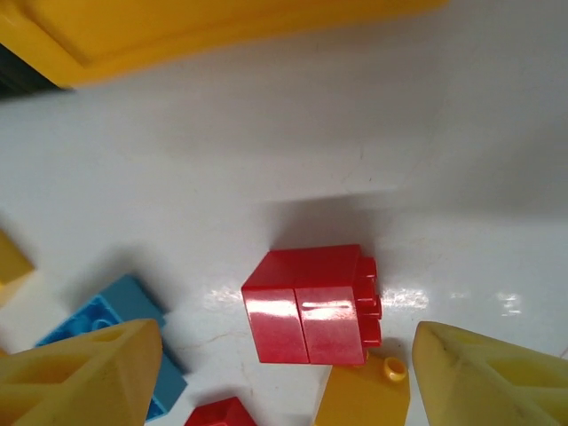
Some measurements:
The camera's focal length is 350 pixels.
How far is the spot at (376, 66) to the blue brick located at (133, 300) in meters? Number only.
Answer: 0.144
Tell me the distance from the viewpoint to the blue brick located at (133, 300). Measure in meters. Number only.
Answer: 0.163
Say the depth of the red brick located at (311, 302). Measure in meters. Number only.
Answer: 0.113
